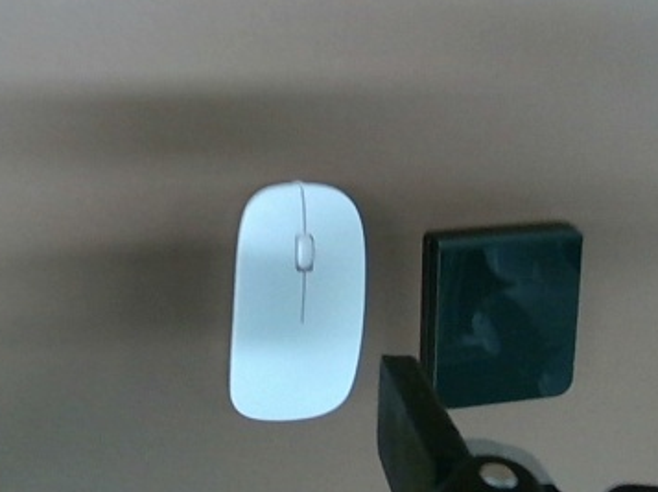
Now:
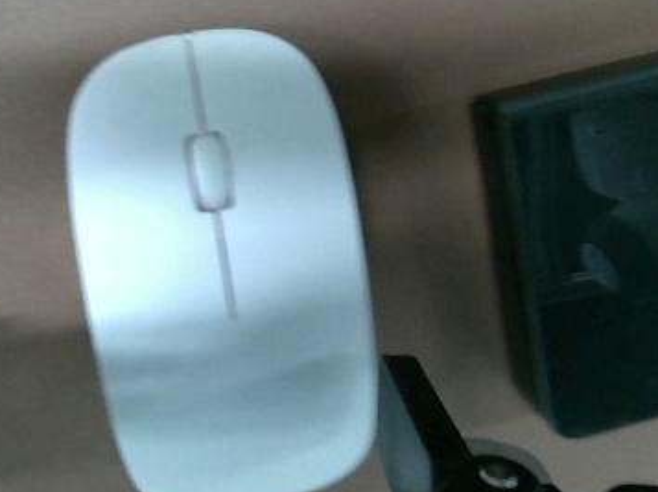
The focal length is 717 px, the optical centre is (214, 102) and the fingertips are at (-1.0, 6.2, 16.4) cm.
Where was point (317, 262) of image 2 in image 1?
[345, 304]
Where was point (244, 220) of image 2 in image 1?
[315, 277]
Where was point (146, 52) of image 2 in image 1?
[283, 191]
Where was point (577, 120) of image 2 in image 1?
[477, 256]
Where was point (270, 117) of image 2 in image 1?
[336, 233]
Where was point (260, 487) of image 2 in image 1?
[293, 408]
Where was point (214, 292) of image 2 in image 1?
[296, 308]
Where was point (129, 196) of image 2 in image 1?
[266, 256]
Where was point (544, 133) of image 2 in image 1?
[457, 259]
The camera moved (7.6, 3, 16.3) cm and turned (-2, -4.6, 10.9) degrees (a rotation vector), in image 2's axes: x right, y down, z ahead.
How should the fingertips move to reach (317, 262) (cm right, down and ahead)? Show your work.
In image 1: (345, 304)
Lens distortion: small
Without the rotation = (345, 304) rotated by (2, 4.6, -10.9) degrees = (438, 247)
Parallax in x = 438 - 317 = 121 px
Pixels from centre = 438 - 214 = 224 px
Depth = (focal length * move right - pixels from centre * move ahead) / parallax = (717 * 7.6 - 224 * 16.3) / 121 = (5449.2 - 3651.2) / 121 = 1798 / 121 = 14.9 cm
Right of the camera = (x - centre x) * depth / focal length = (317 - 214) * 14.9 / 717 = 2.1 cm
Down from the camera = (y - centre y) * depth / focal length = (262 - 102) * 14.9 / 717 = 3.3 cm
From the fingertips = (right, down, depth) - fingertips = (2.1, 3.3, 14.9) - (-1.0, 6.2, 16.4) = (3.1, -2.9, -1.5) cm
Between the fingers? no
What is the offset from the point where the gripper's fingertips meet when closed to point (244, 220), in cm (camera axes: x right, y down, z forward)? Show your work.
In image 1: (315, 277)
Lens distortion: small
Without the rotation = (315, 277) rotated by (2, 4.6, -10.9) degrees = (403, 226)
Parallax in x = 403 - 244 = 159 px
Pixels from centre = 403 - 214 = 189 px
Depth = (focal length * move right - pixels from centre * move ahead) / parallax = (717 * 7.6 - 189 * 16.3) / 159 = (5449.2 - 3080.7) / 159 = 2368.5 / 159 = 14.9 cm
Right of the camera = (x - centre x) * depth / focal length = (244 - 214) * 14.9 / 717 = 0.6 cm
Down from the camera = (y - centre y) * depth / focal length = (220 - 102) * 14.9 / 717 = 2.5 cm
From the fingertips = (right, down, depth) - fingertips = (0.6, 2.5, 14.9) - (-1.0, 6.2, 16.4) = (1.6, -3.7, -1.5) cm
Between the fingers? no
